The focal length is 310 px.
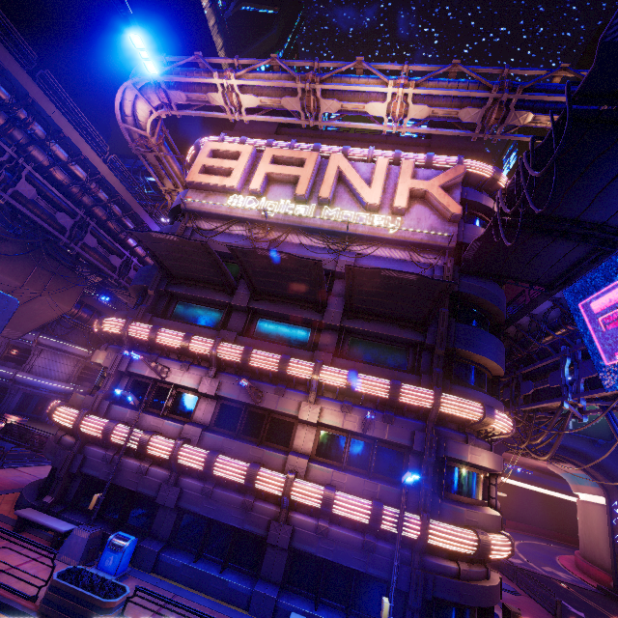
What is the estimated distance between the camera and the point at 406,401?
13086mm

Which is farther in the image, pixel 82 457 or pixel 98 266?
pixel 98 266

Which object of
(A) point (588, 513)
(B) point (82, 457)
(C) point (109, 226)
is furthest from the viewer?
(A) point (588, 513)

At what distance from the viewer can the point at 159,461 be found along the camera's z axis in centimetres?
1384

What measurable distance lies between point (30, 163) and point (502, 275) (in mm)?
26699

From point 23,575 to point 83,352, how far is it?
1350 inches

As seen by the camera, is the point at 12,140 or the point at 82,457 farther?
the point at 12,140

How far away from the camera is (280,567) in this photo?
478 inches

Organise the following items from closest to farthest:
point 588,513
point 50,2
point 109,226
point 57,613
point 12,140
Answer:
point 57,613 → point 12,140 → point 109,226 → point 588,513 → point 50,2

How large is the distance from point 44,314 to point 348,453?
1034 inches

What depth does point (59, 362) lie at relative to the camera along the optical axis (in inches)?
1469

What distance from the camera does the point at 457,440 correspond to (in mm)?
13086

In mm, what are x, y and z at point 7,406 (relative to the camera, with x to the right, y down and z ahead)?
(-33722, 10845, 34531)

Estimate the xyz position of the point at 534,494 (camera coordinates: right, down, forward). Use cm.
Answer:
(4551, 3752, 6238)

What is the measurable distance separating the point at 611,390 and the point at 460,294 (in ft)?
21.8

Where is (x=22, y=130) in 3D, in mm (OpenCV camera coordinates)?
(-16258, -10117, 17547)

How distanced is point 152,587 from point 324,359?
35.0ft

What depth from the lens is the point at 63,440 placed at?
14812mm

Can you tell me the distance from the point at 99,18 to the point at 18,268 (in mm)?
67728

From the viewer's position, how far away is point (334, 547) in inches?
468

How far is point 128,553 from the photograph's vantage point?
1162 centimetres

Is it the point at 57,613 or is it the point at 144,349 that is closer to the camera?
the point at 57,613

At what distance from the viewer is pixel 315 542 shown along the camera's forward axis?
1201cm
